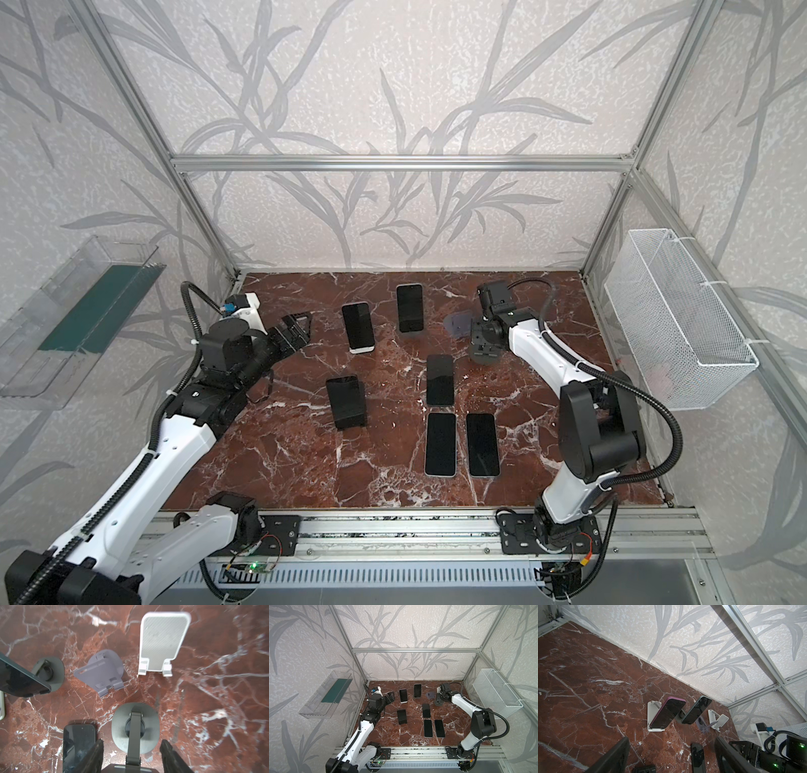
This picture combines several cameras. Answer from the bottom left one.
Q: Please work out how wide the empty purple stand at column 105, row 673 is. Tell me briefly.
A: 9.1cm or so.
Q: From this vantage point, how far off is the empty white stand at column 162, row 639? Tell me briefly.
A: The depth is 14.8cm.
